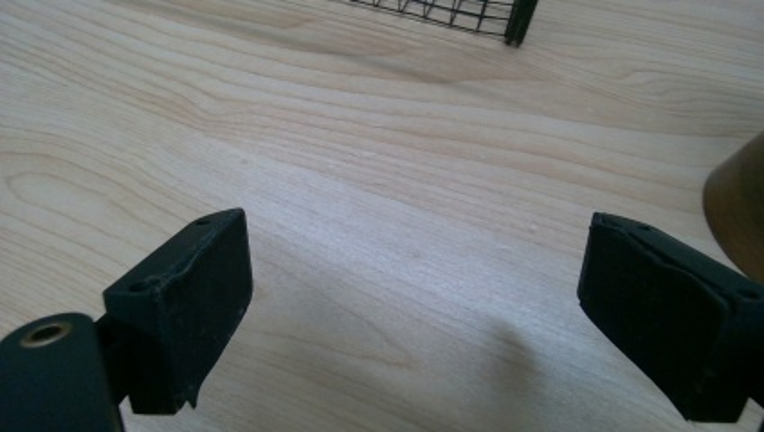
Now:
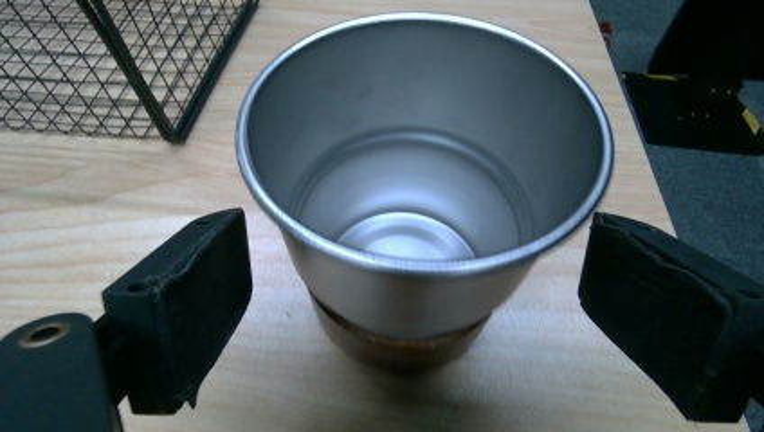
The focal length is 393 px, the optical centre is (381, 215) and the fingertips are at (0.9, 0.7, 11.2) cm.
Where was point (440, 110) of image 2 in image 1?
out of view
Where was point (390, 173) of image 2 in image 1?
out of view
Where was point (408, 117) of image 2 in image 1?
out of view
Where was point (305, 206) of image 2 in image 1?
out of view
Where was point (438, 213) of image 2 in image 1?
out of view
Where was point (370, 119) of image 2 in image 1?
out of view
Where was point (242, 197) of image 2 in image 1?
[598, 110]
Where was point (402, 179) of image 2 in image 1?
out of view
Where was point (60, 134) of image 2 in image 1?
[388, 13]
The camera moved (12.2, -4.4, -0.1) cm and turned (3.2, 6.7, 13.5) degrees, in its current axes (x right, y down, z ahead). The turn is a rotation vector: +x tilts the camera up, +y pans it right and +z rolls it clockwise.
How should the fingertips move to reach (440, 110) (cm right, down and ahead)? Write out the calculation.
Match in image 1: out of view, so can't triangulate
Estimated depth ≈ 12.1 cm
Right of the camera = (x − centre x) × depth / focal length = (440 − 381) × 12.1 / 393 = 1.8 cm
Down from the camera = (y − centre y) × depth / focal length = (110 − 215) × 12.1 / 393 = -3.2 cm
From the fingertips = (right, down, depth) − fingertips = (1.8, -3.2, 12.1) − (0.9, 0.7, 11.2) = (0.9, -3.9, 0.9) cm
Between the fingers? no
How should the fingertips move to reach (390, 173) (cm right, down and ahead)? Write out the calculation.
Match in image 1: out of view, so can't triangulate
Estimated depth ≈ 13.5 cm
Right of the camera = (x − centre x) × depth / focal length = (390 − 381) × 13.5 / 393 = 0.3 cm
Down from the camera = (y − centre y) × depth / focal length = (173 − 215) × 13.5 / 393 = -1.4 cm
From the fingertips = (right, down, depth) − fingertips = (0.3, -1.4, 13.5) − (0.9, 0.7, 11.2) = (-0.6, -2.1, 2.3) cm
Between the fingers? no
